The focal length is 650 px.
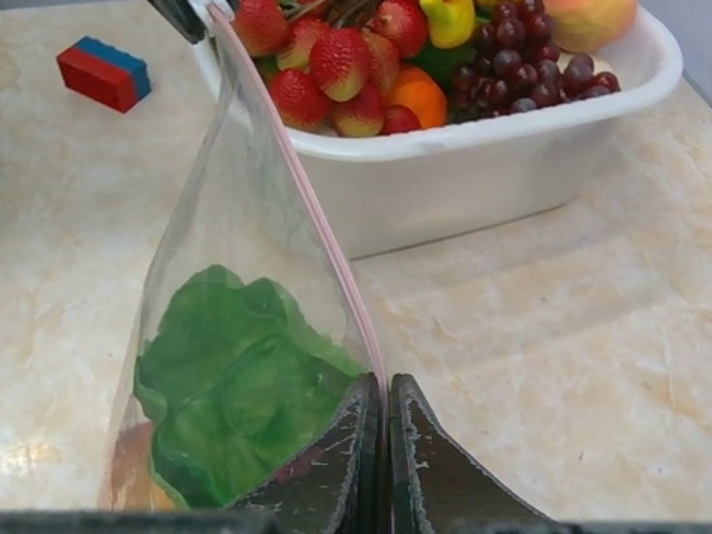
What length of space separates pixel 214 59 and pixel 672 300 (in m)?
0.394

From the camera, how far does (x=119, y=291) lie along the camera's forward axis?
18.98 inches

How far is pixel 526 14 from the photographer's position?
0.475 m

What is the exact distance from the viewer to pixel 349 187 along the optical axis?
0.424 metres

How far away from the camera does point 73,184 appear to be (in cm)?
54.0

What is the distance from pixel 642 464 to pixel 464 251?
20.9 centimetres

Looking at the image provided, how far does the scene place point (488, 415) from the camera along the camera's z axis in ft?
1.453

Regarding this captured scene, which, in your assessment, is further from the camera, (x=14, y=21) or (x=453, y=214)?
(x=14, y=21)

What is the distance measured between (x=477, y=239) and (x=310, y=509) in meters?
0.476

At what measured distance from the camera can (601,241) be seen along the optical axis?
550mm

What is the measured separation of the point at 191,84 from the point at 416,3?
260 millimetres

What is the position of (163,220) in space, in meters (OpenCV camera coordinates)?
(-0.150, -0.036, 0.524)

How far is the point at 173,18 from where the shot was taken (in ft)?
0.641

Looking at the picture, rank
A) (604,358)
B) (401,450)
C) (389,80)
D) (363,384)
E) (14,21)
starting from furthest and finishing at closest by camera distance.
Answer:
(14,21), (604,358), (389,80), (363,384), (401,450)

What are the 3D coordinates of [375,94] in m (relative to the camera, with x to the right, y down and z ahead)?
(0.013, -0.110, 0.421)

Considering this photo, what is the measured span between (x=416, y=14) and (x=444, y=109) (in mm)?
79

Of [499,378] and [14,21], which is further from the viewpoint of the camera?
[14,21]

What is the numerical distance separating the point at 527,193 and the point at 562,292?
84mm

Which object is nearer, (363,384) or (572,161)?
(363,384)

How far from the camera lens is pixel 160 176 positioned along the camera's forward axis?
0.551 metres

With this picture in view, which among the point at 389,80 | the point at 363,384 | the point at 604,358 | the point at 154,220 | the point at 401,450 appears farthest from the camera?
the point at 154,220

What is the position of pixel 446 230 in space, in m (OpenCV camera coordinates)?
(0.072, -0.028, 0.516)

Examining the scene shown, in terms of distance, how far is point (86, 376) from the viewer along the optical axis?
1.447 feet
